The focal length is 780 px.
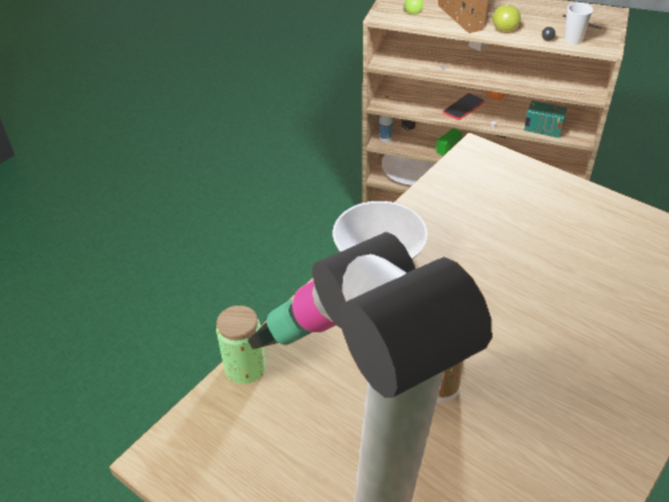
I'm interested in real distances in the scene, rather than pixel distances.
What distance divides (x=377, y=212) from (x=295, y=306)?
0.66m

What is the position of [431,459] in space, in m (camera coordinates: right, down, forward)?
(0.160, 0.342, 1.270)

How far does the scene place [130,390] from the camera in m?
2.50

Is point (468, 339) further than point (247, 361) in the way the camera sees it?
No

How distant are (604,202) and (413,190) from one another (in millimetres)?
418

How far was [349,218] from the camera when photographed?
161.9 centimetres

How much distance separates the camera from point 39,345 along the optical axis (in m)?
2.65

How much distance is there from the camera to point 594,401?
1344 mm

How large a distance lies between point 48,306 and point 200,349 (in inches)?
23.98

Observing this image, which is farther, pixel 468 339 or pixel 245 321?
pixel 245 321

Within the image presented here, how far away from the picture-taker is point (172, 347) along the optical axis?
8.613 feet

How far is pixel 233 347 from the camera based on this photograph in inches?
51.47

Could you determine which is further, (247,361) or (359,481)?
(247,361)

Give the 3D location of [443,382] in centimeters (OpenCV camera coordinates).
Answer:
(18.4, 22.2, 130.7)

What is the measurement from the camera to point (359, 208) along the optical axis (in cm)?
162.7

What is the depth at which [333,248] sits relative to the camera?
2.95 m

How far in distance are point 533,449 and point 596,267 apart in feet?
1.50
